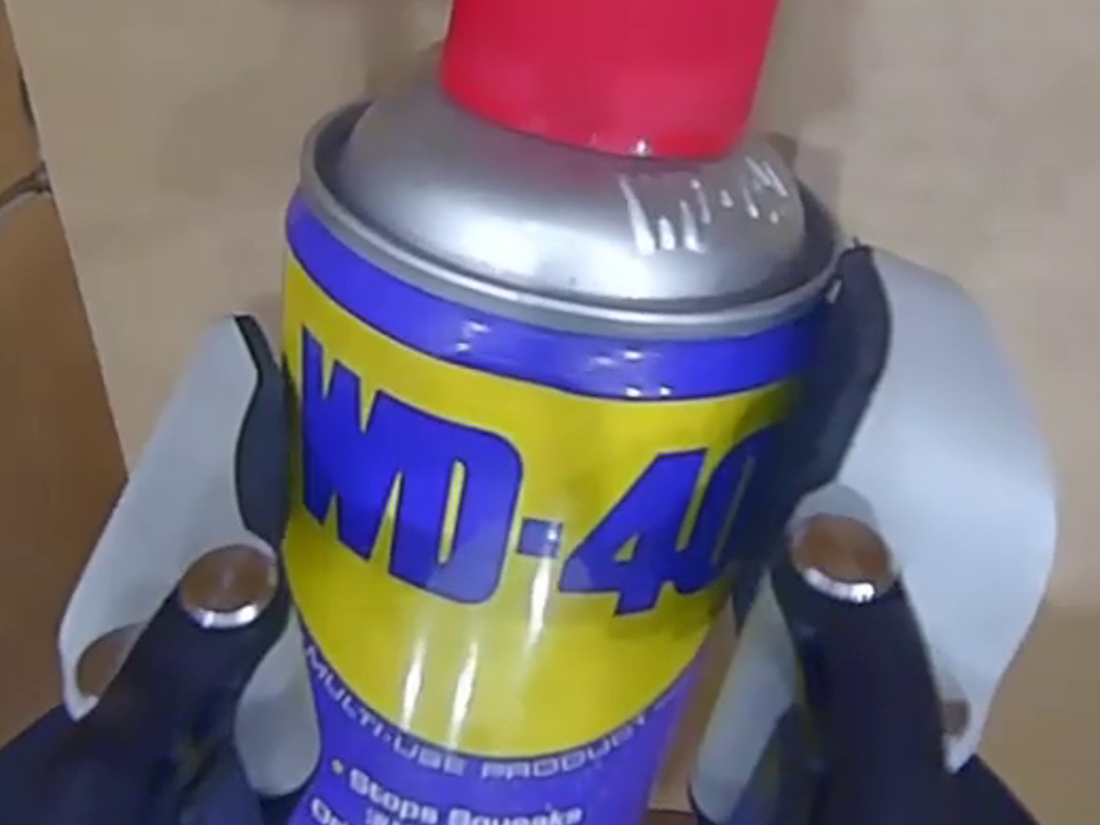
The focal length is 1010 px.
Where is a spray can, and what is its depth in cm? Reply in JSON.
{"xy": [550, 319], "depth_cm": 8.8}
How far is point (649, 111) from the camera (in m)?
0.09
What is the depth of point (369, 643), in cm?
10.7
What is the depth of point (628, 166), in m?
0.09
